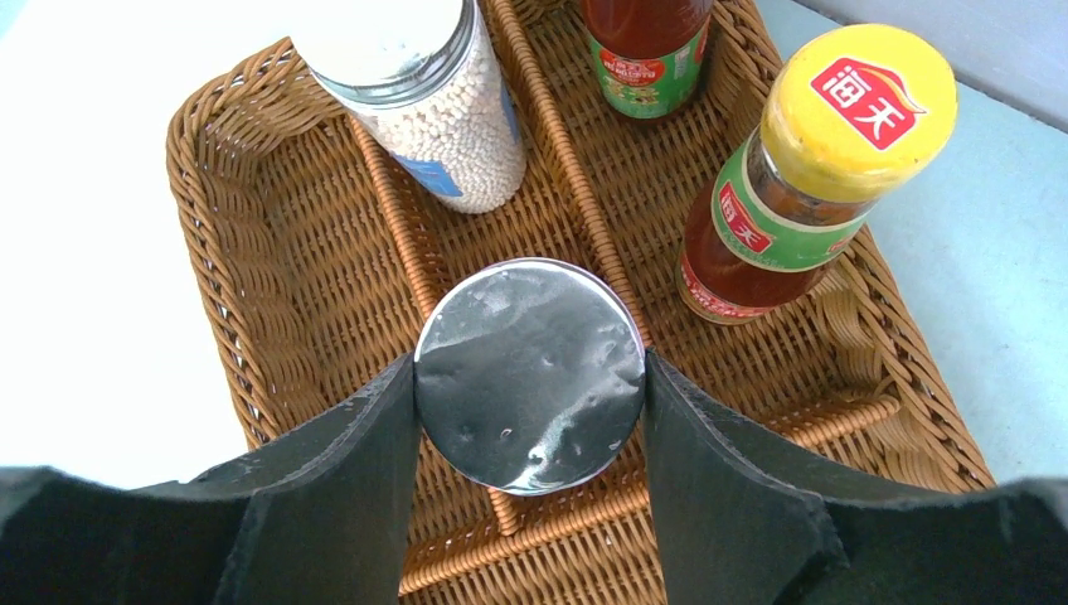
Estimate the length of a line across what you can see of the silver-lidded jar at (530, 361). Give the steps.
Physical size ≈ 5.7 cm
Edge pixels: (530, 257), (530, 495)
Apparent size = 495 - 257 = 238 px
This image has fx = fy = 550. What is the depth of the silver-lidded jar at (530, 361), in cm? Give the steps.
Distance from the camera = focal length * physical size / apparent size = 550 * 5.7 / 238 = 13.2 cm
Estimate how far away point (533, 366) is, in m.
0.128
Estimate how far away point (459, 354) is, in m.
0.129
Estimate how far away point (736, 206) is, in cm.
14.6
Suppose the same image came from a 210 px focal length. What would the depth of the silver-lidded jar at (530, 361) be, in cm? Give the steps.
Distance from the camera = focal length * physical size / apparent size = 210 * 5.7 / 238 = 5.0 cm
